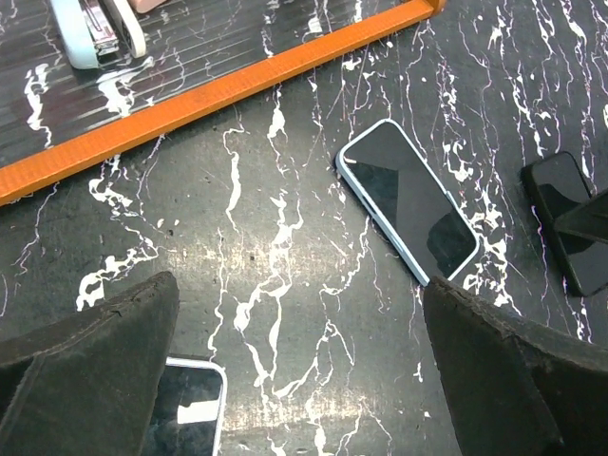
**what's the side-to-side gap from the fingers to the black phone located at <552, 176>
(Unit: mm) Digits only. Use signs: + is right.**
268

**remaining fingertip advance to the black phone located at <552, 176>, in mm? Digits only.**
245

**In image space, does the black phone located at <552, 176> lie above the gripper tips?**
yes

